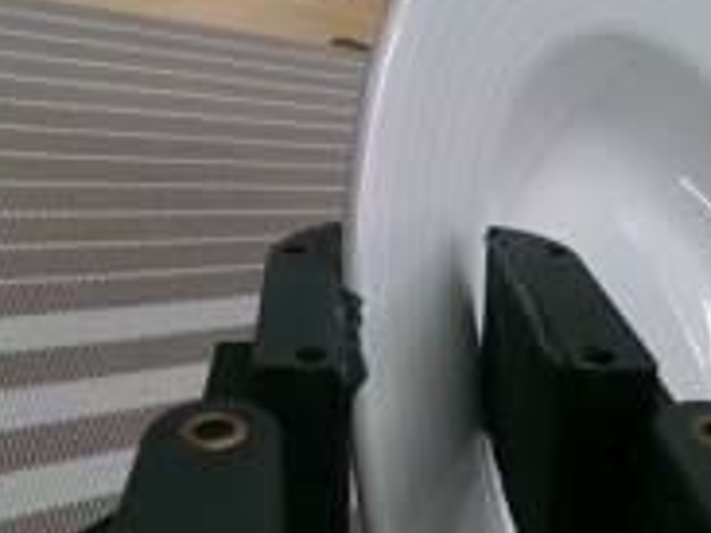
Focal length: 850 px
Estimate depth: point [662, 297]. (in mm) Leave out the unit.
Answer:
195
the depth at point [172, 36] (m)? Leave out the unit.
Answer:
0.369
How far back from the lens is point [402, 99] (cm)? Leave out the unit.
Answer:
9.9
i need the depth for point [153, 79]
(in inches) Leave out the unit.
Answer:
13.4
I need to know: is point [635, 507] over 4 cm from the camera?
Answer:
yes
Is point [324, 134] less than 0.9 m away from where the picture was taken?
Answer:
yes
